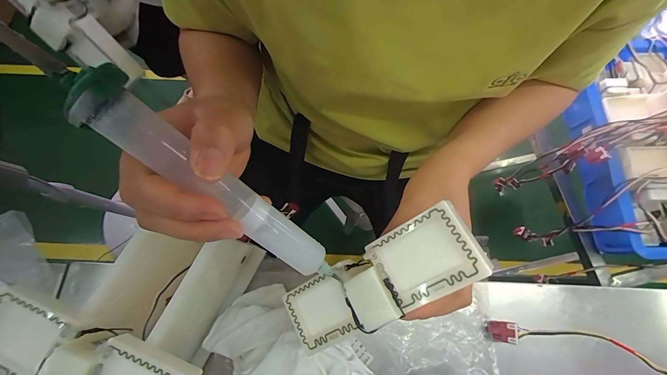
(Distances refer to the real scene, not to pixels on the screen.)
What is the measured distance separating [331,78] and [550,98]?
24.7cm

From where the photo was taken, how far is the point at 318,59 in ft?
0.85

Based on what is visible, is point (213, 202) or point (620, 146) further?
point (620, 146)

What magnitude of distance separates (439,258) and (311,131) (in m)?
0.26

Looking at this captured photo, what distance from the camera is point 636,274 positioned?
55.7 centimetres

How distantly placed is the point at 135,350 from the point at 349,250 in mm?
889

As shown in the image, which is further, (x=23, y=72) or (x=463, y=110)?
(x=23, y=72)

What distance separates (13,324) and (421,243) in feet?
0.97

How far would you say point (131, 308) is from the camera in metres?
0.27

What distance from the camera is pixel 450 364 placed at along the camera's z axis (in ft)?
1.12

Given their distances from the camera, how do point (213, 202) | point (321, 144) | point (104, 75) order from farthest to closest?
point (321, 144) > point (213, 202) > point (104, 75)

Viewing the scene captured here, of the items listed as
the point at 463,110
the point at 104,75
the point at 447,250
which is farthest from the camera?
the point at 463,110

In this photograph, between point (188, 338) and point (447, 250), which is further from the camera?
point (188, 338)

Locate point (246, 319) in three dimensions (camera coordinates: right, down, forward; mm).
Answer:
(-93, 140, 319)

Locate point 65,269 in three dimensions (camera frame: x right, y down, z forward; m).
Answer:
(-0.321, 0.099, 0.359)

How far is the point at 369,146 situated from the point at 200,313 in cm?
28.7

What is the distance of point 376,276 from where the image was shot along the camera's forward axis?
221 mm

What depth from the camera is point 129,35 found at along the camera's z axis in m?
0.35

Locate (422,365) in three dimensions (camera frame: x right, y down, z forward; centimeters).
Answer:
(10.1, 20.1, 33.7)

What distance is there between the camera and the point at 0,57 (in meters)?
0.62

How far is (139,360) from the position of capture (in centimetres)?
21.2

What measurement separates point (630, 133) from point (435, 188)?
470 mm

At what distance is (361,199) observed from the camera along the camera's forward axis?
565 millimetres
